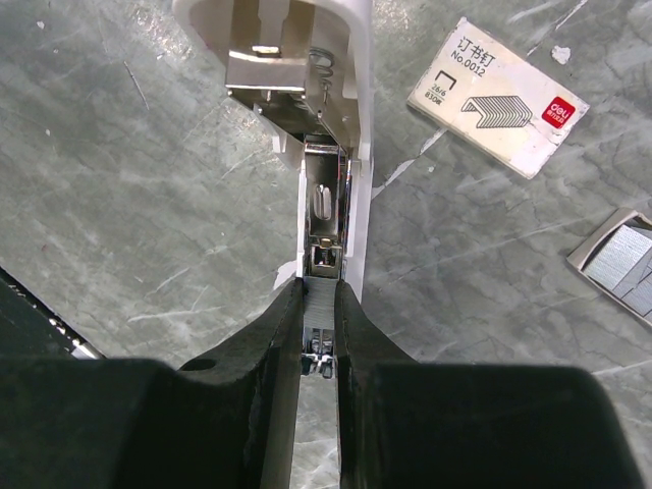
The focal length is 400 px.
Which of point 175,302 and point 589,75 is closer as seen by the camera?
point 589,75

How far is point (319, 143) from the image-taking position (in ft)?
0.392

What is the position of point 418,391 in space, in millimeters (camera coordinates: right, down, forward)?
(7, 12, 32)

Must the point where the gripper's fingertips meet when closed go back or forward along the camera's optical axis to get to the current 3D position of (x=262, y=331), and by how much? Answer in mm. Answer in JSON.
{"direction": "back", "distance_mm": 53}

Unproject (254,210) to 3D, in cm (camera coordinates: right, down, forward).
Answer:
(-3.6, -1.4, 18.1)

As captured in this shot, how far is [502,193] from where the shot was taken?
6.45 inches

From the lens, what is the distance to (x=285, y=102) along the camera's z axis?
0.255 feet

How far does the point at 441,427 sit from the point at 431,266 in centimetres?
15.1

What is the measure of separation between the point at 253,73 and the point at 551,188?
136 millimetres

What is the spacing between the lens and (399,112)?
159 mm

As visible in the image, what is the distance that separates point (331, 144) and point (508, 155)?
68 millimetres

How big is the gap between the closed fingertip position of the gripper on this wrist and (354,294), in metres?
0.022

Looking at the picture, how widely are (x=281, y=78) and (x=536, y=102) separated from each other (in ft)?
0.344

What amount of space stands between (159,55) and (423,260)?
141 mm

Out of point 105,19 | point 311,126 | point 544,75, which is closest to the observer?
point 311,126

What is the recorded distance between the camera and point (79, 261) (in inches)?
7.94

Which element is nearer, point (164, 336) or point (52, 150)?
point (52, 150)

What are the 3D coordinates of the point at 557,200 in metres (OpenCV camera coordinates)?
(0.091, -0.017, 0.162)

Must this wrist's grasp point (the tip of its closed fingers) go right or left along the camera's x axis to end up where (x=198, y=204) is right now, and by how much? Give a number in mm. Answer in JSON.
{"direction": "left", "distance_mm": 57}

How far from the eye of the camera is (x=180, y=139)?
17.5 cm

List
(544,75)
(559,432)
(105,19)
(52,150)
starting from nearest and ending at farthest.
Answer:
(559,432) < (544,75) < (105,19) < (52,150)

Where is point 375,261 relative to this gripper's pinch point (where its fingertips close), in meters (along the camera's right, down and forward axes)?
(0.024, -0.010, 0.031)

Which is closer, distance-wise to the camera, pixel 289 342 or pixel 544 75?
pixel 289 342

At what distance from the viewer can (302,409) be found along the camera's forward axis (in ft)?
0.696

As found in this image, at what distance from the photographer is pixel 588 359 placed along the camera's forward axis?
182 mm

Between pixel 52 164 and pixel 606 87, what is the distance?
0.238 meters

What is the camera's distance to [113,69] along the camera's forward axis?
169mm
